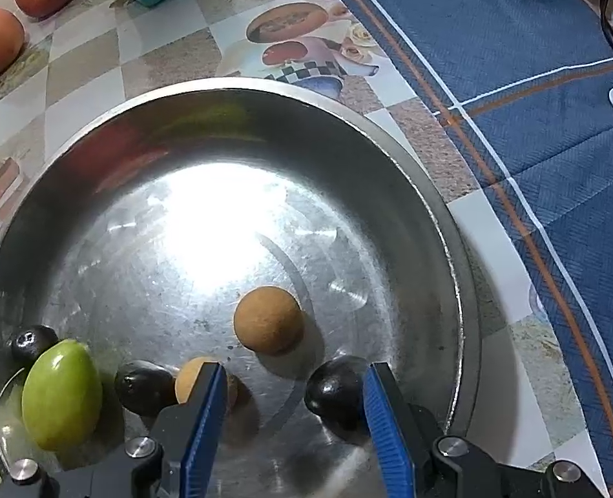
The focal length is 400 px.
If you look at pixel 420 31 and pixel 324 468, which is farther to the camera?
pixel 420 31

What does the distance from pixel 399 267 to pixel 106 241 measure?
14.9 centimetres

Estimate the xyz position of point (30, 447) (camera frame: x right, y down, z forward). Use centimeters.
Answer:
(-13.8, 9.8, 14.4)

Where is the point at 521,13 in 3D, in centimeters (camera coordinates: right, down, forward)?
(15.5, -17.1, 21.7)

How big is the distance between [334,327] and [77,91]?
0.793ft

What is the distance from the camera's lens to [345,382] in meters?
0.137

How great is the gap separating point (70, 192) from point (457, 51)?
0.780 ft

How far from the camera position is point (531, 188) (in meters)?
0.175

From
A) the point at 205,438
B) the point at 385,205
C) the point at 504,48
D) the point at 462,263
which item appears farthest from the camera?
the point at 504,48

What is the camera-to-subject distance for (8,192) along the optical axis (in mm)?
217

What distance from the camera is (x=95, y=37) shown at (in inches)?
10.17

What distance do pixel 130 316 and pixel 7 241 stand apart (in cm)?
8.4

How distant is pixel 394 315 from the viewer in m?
0.160

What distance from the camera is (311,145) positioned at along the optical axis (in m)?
0.175

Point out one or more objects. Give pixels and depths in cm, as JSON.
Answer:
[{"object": "green fruit", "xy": [62, 396], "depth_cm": 13.7}, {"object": "dark fruit", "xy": [333, 396], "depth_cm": 13.5}, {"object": "metal bowl", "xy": [449, 293], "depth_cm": 13.4}]

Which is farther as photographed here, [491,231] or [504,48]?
[504,48]

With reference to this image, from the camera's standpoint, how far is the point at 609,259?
0.516ft

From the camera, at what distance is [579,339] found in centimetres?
14.8
